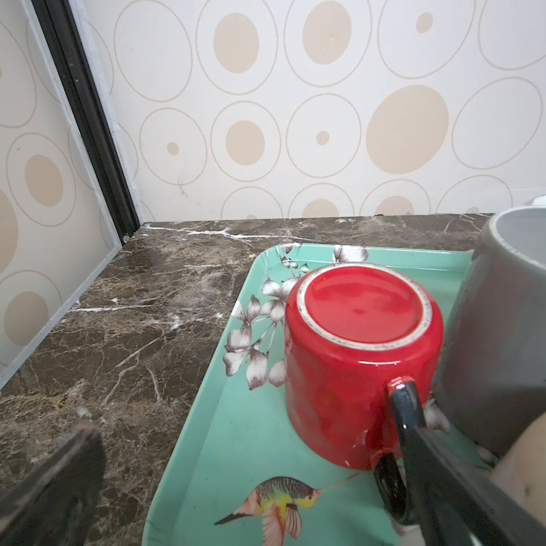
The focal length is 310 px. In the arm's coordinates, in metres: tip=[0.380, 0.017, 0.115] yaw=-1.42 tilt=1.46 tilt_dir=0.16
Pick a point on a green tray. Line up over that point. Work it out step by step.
Green tray: at (240, 446)
Spot straight below the gripper: below the image
Error right in the image ~ -0.017 m
Error up in the image ~ 0.058 m
Image right, in the arm's axes = (cos(yaw), sin(yaw)) = (cos(-1.42), sin(-1.42)) = (0.150, -0.989)
Image up, in the arm's axes = (-sin(yaw), cos(yaw)) = (0.989, 0.150)
Move = error right * image right + error up * image up = -0.017 * (0.150, -0.989) + 0.058 * (0.989, 0.150) = (0.055, 0.026) m
Goal = tip + move = (0.380, 0.017) + (0.055, 0.026) = (0.435, 0.043) m
Distance to move = sqrt(0.055**2 + 0.026**2) = 0.061 m
Lined up before the move (within 0.02 m)? 0.061 >= 0.02, so no
